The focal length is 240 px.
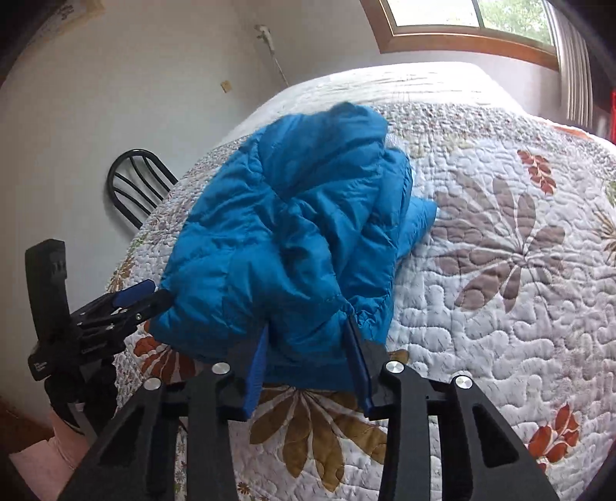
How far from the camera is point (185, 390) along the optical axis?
0.066 meters

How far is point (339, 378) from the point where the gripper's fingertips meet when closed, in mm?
45

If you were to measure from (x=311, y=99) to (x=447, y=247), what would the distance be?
733mm

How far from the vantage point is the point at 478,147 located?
0.245 meters

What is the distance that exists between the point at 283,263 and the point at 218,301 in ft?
0.177

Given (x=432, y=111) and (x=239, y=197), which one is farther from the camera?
(x=432, y=111)

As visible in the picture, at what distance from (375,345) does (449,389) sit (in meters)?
0.037

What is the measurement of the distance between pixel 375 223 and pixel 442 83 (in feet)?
2.183

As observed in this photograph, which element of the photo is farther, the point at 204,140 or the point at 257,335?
the point at 204,140

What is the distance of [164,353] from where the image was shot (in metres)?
0.250

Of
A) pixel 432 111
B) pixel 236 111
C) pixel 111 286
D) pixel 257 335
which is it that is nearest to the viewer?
pixel 257 335

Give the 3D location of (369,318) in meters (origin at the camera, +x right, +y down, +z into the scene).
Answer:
(0.036, 0.033, 0.133)

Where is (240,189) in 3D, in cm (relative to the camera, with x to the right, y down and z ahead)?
(-6.1, -6.5, 20.0)

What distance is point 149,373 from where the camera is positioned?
0.786ft

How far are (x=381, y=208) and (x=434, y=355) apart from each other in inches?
4.41

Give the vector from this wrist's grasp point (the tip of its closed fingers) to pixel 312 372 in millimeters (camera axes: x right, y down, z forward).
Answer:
(2, 36, 15)

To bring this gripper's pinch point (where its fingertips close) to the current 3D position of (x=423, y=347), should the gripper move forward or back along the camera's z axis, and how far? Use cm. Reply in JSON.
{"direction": "forward", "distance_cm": 2.4}

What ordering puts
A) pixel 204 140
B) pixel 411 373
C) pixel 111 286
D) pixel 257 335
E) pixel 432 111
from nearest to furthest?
pixel 411 373, pixel 257 335, pixel 432 111, pixel 111 286, pixel 204 140

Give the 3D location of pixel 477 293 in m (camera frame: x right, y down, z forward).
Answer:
(0.138, 0.025, 0.155)

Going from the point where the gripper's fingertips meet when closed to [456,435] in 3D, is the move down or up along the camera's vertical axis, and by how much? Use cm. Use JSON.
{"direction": "down", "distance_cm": 1.7}

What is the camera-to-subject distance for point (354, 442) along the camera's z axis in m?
0.130

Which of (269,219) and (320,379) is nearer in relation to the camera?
(320,379)

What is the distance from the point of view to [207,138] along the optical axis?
129.1 cm

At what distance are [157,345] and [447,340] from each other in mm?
338

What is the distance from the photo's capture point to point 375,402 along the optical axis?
64 mm

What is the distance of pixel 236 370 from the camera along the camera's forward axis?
77 mm

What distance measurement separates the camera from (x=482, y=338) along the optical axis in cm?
13.4
